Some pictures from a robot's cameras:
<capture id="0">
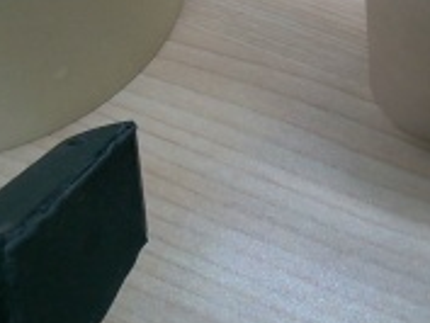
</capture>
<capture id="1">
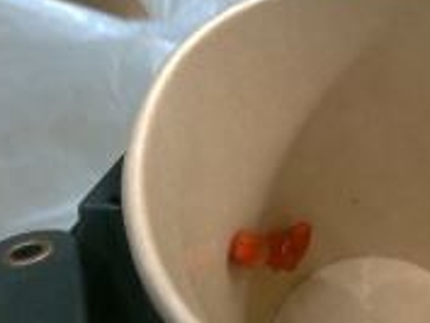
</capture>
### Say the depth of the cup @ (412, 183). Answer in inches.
5.0

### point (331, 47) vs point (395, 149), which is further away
point (395, 149)

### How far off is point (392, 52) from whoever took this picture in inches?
4.0

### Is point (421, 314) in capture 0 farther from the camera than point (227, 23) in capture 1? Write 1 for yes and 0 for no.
1

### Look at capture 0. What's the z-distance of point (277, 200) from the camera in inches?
5.9

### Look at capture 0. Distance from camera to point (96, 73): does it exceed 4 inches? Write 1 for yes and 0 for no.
1

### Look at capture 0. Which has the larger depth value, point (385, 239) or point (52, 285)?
point (385, 239)

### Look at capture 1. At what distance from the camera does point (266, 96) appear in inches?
3.9

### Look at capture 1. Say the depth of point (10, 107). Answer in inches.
7.6

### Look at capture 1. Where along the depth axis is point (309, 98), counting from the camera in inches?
4.3

